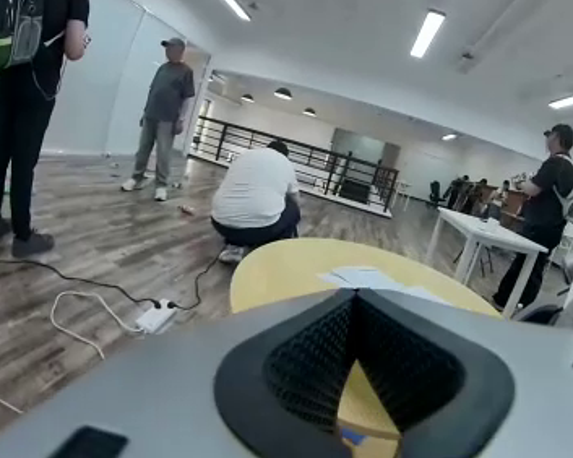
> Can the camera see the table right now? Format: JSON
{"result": true}
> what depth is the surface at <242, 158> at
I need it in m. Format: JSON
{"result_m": 1.68}
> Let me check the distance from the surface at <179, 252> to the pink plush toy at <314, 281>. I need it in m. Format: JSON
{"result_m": null}
